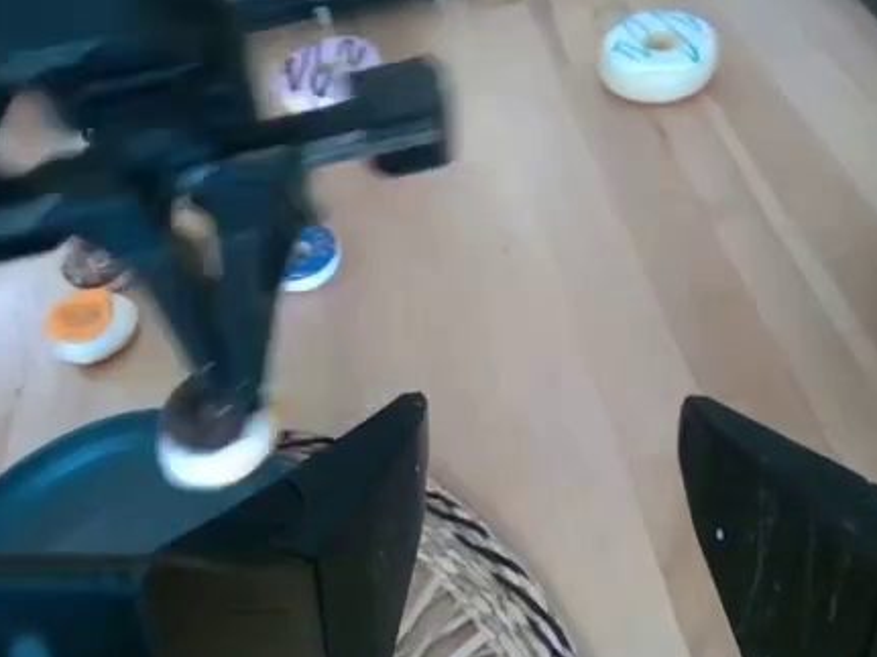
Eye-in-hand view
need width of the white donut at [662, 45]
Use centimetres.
Probably around 8.0 centimetres.
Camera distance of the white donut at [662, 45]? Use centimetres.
I'd say 46.6 centimetres.
